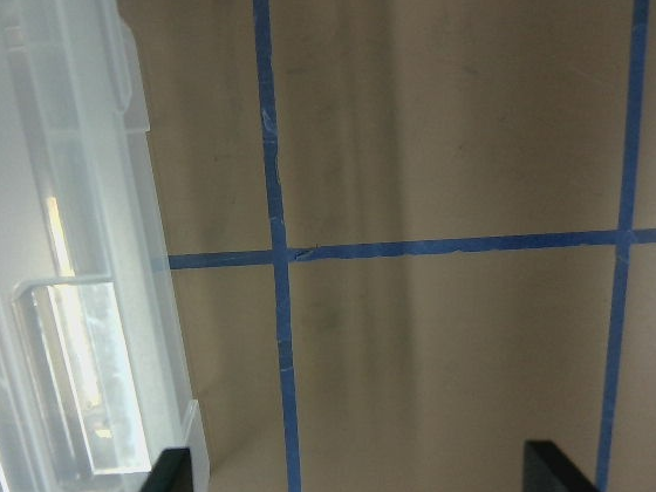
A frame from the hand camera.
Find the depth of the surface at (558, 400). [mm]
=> 404 mm.
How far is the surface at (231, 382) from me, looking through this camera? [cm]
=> 39 cm.
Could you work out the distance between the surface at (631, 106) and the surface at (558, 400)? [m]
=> 0.21 m.
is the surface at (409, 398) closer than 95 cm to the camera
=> Yes.
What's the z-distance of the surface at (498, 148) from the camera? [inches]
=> 14 in.
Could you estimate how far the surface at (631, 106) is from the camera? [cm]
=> 36 cm.
